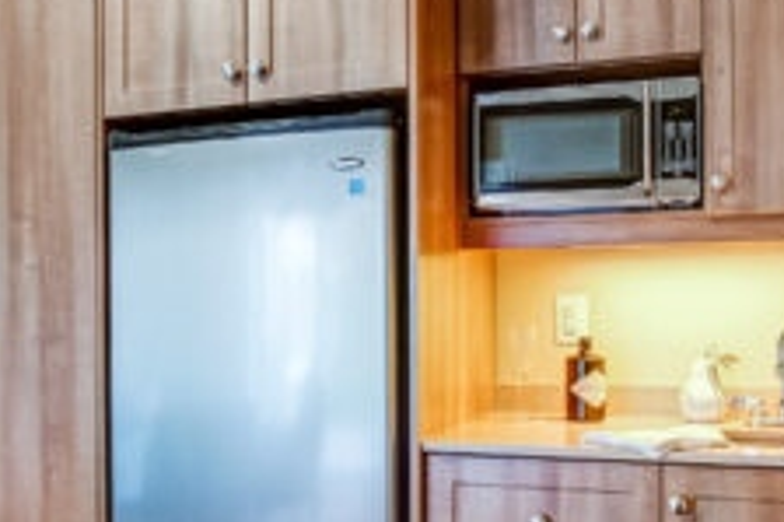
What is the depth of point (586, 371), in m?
2.215
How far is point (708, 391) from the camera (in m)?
2.131
